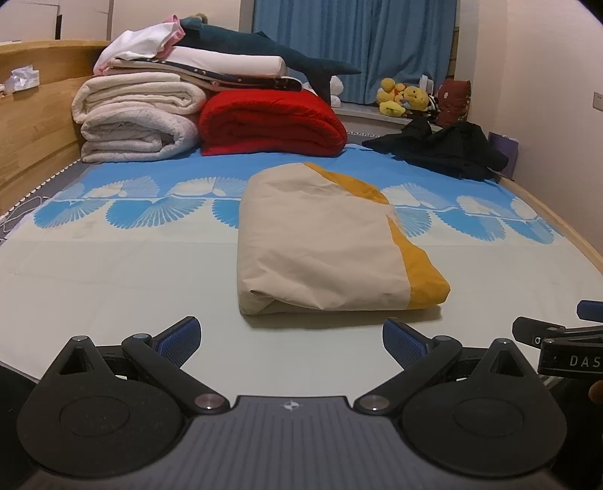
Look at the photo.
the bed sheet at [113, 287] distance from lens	396 mm
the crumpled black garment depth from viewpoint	1087 mm
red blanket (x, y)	[271, 123]
